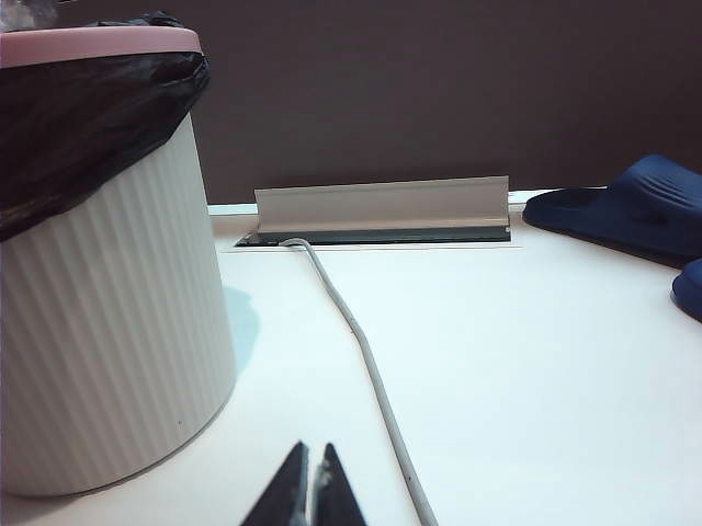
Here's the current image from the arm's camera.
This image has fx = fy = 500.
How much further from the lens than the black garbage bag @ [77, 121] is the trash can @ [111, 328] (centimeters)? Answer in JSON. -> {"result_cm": 4.8}
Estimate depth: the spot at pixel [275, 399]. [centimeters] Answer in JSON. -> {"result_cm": 38.3}
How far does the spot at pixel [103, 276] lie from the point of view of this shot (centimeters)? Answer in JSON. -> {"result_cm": 28.0}
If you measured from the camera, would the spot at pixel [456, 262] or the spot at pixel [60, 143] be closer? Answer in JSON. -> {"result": "spot at pixel [60, 143]"}
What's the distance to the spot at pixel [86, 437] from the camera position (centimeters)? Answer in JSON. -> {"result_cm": 30.5}
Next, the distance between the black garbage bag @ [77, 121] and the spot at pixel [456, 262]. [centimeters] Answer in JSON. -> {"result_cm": 42.8}
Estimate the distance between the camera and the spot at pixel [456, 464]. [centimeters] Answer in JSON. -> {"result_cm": 30.6}
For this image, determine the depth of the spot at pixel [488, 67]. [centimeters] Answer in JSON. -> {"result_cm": 62.9}
